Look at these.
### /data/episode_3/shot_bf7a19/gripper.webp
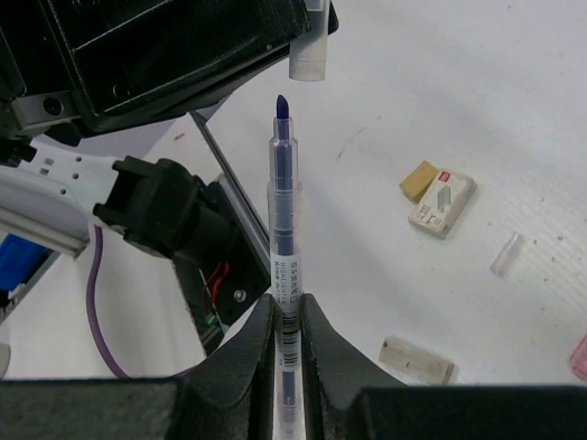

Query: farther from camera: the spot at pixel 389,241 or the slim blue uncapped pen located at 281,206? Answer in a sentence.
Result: Depth comparison of the spot at pixel 389,241 and the slim blue uncapped pen located at 281,206: the farther is the spot at pixel 389,241.
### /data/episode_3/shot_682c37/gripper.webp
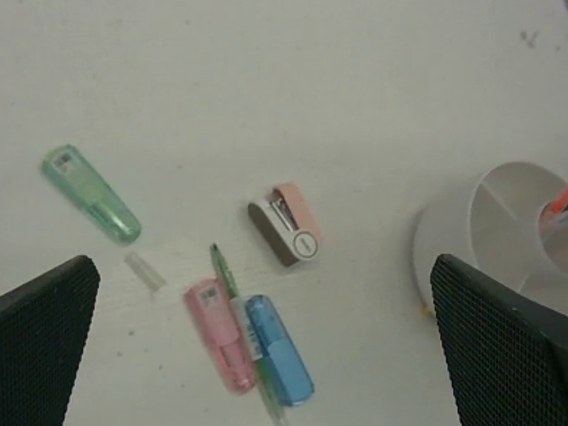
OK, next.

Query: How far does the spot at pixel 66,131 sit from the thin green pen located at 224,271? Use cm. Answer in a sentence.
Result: The real-world distance between the thin green pen located at 224,271 and the spot at pixel 66,131 is approximately 15.8 centimeters.
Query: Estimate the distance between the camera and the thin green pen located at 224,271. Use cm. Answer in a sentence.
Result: The thin green pen located at 224,271 has a depth from the camera of 42.6 centimeters.
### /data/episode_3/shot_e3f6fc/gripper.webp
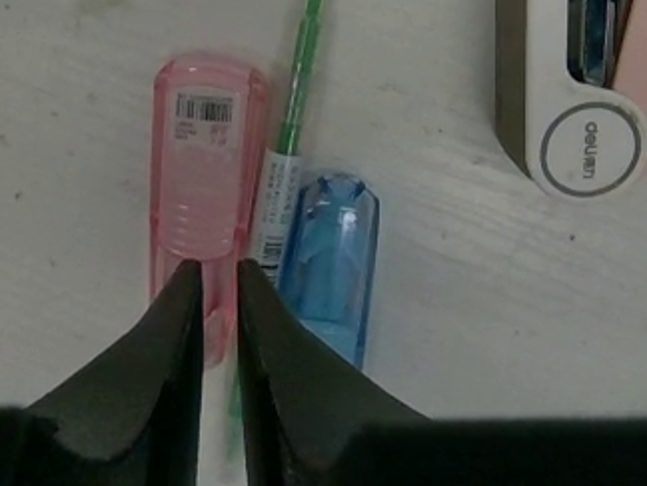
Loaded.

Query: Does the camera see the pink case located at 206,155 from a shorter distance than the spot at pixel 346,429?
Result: No
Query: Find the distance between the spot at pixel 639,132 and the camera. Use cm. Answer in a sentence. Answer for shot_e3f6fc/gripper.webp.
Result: The z-distance from the camera to the spot at pixel 639,132 is 17.1 centimeters.
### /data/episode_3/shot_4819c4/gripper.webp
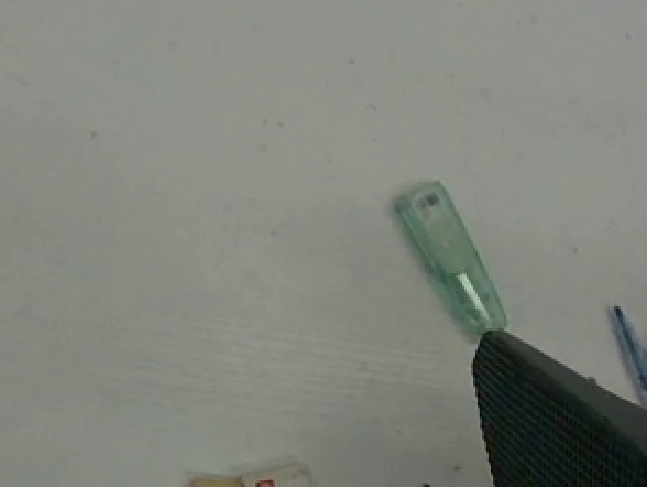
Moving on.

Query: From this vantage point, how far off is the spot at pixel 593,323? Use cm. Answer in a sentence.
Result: The spot at pixel 593,323 sits 45.8 centimeters from the camera.
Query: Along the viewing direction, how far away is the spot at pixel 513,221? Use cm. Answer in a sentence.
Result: The depth of the spot at pixel 513,221 is 46.2 centimeters.
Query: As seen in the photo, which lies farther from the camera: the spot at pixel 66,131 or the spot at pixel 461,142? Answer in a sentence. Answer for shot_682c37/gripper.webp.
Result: Between the spot at pixel 461,142 and the spot at pixel 66,131, the one that lies farther from the camera is the spot at pixel 461,142.
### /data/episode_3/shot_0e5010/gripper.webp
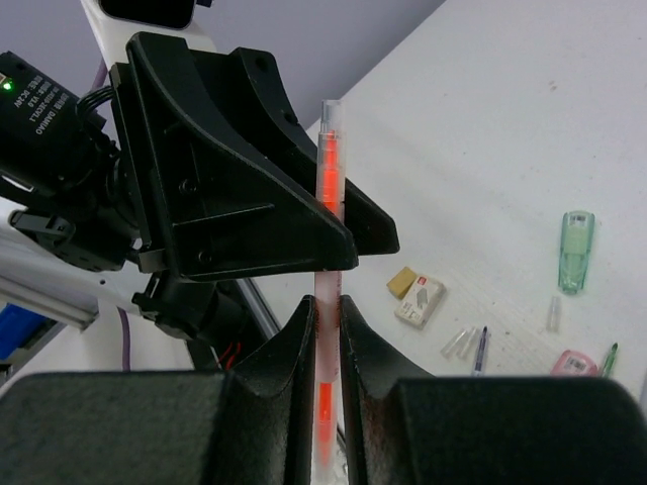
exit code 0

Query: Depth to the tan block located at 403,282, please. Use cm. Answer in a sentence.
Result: Along the camera's viewing axis, the tan block located at 403,282 is 44.3 centimeters out.
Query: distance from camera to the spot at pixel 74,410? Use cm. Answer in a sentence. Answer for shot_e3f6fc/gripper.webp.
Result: Relative to the camera, the spot at pixel 74,410 sits at a depth of 7.9 centimeters.
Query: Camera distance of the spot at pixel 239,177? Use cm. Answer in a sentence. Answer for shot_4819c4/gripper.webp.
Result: The camera depth at the spot at pixel 239,177 is 43.2 centimeters.
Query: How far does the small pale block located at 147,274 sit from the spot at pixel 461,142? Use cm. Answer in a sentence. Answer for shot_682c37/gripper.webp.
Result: The real-world distance between the spot at pixel 461,142 and the small pale block located at 147,274 is approximately 34.7 centimeters.
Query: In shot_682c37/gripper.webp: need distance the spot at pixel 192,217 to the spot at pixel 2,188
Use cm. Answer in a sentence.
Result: The direct distance between the spot at pixel 192,217 and the spot at pixel 2,188 works out to 13.6 centimeters.
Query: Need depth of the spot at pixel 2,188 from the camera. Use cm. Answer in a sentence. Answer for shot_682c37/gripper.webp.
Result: The distance from the camera to the spot at pixel 2,188 comes out to 38.8 centimeters.
